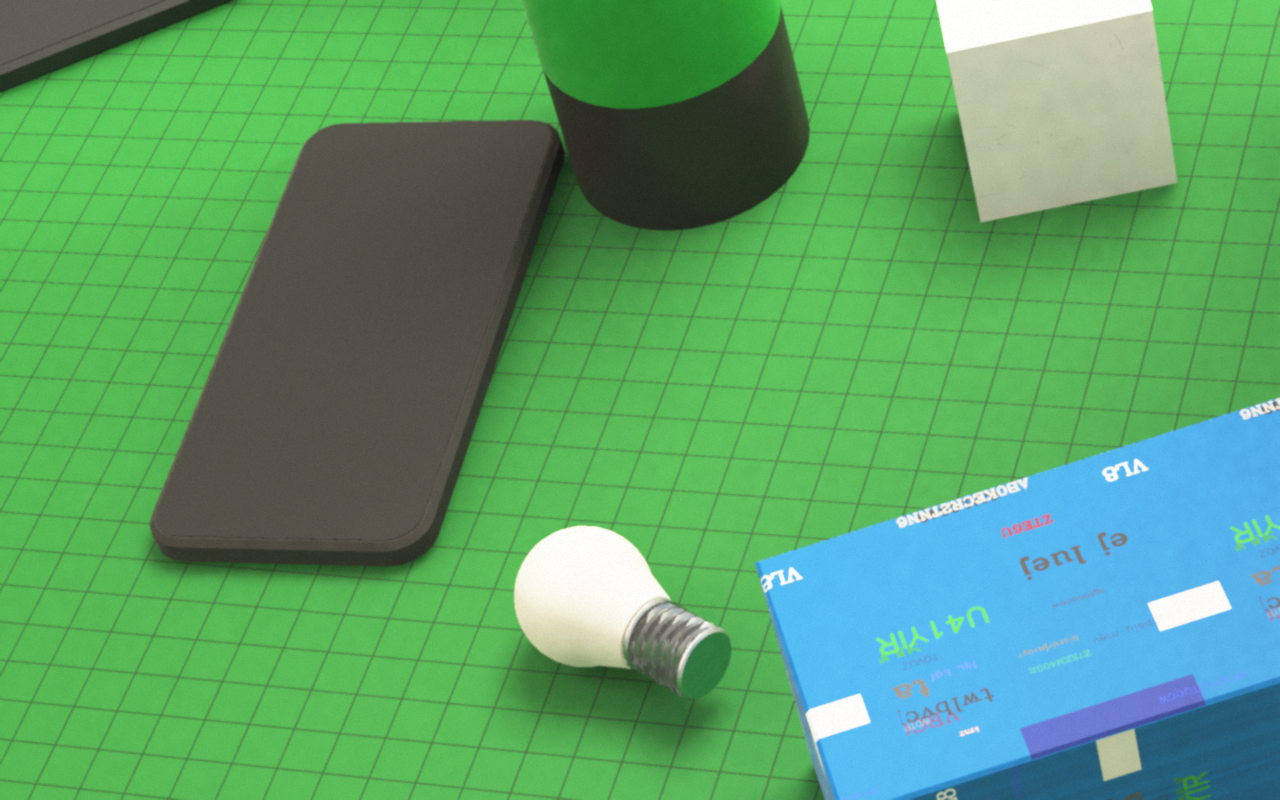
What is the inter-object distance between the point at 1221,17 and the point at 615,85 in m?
0.157

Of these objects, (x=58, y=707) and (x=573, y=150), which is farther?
(x=573, y=150)

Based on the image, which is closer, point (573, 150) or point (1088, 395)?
point (1088, 395)

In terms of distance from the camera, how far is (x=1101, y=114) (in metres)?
0.808

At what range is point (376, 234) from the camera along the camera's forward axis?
33.91 inches

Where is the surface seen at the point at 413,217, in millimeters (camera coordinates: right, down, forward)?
(-56, -45, 863)

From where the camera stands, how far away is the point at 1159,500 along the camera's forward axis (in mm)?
669

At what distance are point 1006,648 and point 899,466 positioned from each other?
13.3 centimetres

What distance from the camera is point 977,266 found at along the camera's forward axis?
0.819 m

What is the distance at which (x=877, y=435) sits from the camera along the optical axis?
788 mm

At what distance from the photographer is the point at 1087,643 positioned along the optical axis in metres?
0.648

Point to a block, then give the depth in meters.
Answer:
[1057,100], 0.804 meters

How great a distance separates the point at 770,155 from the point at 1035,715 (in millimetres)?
241

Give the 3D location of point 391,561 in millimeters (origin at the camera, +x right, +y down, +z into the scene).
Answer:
(-56, 37, 789)

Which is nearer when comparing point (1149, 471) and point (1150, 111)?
point (1149, 471)

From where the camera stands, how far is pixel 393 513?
2.598 ft

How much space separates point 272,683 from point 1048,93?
0.223 m

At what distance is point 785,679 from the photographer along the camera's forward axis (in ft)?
2.439
